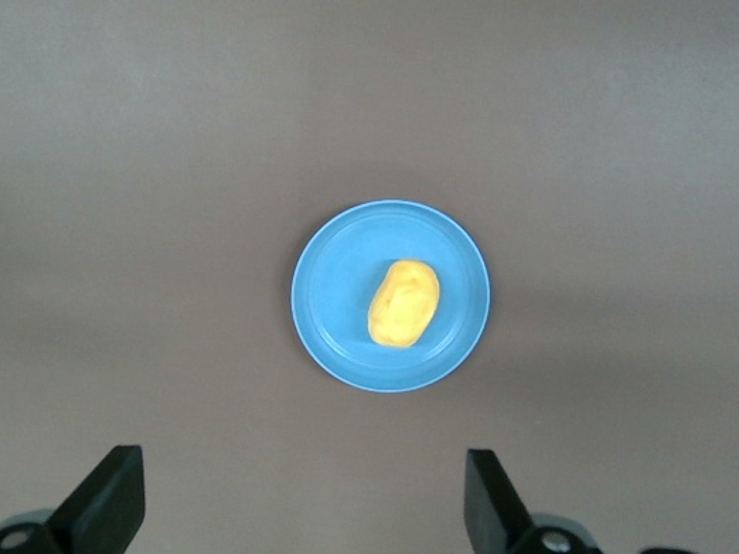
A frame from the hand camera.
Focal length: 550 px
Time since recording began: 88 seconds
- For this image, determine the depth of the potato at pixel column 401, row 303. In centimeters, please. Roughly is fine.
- 52 centimetres
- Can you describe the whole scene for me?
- A round blue plate rests near the middle of a plain grey-brown surface, holding a smooth, lumpy yellow object that resembles a potato. Two black gripper fingers reach in from the bottom left and bottom right. The rest of the surface is empty, with only soft shadows across it.
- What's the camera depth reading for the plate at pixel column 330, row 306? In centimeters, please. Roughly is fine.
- 57 centimetres
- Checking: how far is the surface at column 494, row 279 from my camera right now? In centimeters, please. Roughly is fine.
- 57 centimetres
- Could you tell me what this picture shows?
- A lumpy yellow object that looks like a potato sits on a round blue plate, with two dark gripper fingers at the bottom edge of the view.
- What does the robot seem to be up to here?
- Possibly picking up or placing the yellow object
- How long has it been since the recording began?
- 88 seconds
